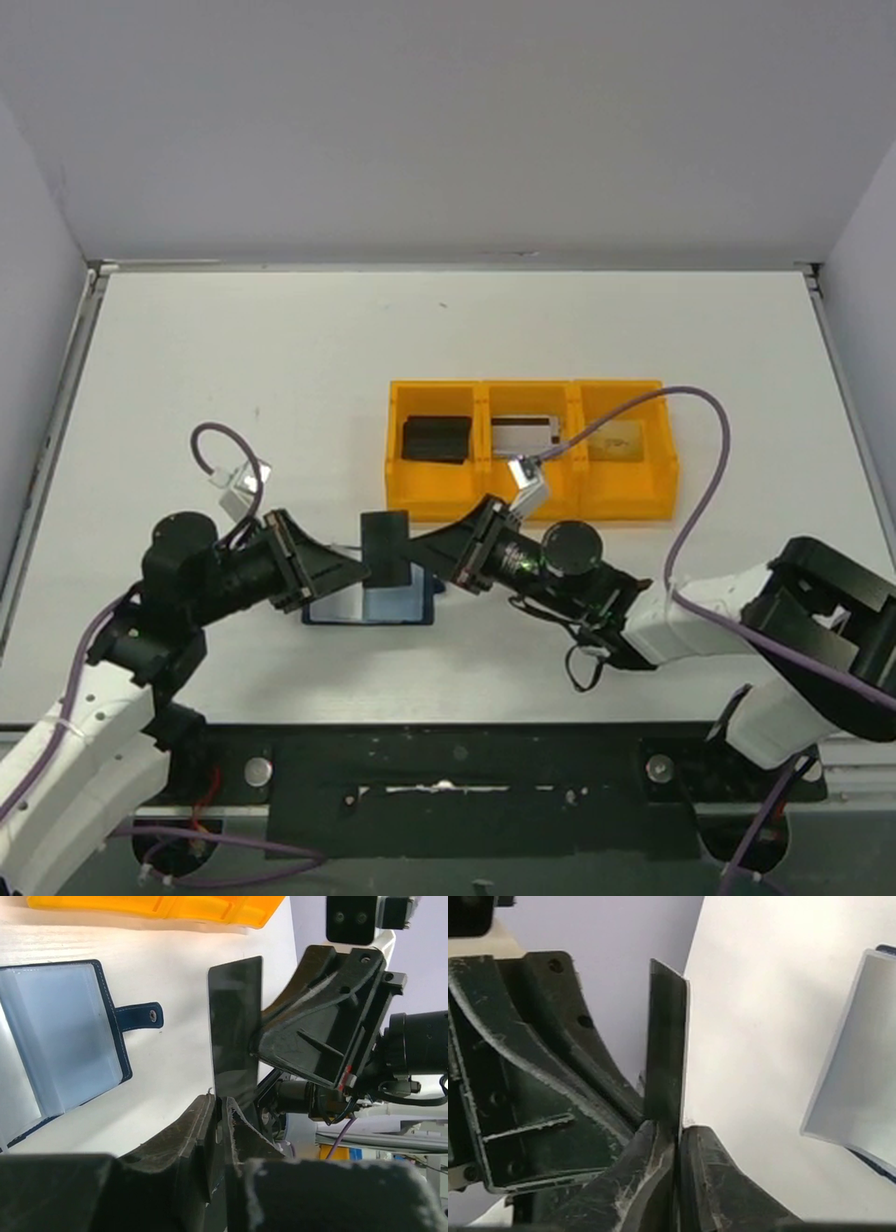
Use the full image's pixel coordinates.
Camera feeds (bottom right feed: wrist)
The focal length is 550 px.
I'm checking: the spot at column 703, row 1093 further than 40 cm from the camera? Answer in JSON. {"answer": true}
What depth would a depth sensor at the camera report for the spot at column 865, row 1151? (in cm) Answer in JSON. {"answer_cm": 26.9}
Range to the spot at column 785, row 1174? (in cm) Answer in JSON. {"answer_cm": 35.5}
